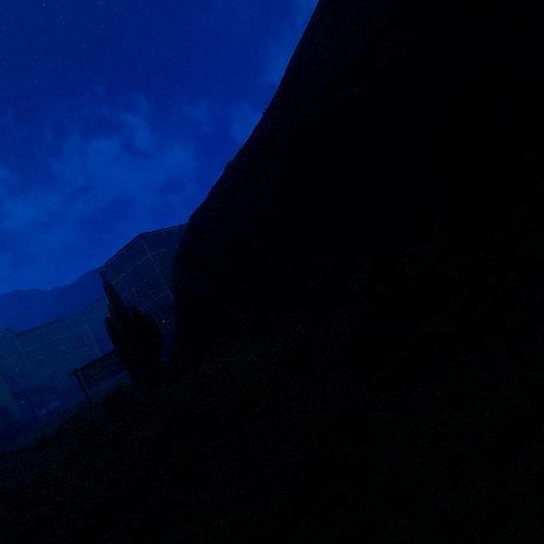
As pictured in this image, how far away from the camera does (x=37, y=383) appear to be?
169 feet

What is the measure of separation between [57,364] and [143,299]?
25.9 meters

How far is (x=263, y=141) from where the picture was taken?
15090 millimetres

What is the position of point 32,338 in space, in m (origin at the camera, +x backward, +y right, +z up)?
(-53.35, -33.84, -9.37)

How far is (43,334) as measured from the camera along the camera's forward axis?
55061 mm

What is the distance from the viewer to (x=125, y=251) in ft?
128

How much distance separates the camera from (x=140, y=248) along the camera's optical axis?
124 feet

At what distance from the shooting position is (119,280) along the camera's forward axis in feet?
133

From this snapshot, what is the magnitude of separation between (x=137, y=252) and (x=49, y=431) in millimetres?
19513

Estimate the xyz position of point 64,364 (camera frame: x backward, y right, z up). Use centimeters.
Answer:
(-5605, -3038, -1342)

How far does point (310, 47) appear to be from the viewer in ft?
46.8

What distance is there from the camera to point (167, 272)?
38380 mm

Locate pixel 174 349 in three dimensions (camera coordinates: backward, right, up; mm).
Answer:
(-16025, -4031, -3115)

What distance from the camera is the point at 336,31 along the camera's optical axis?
13.5m
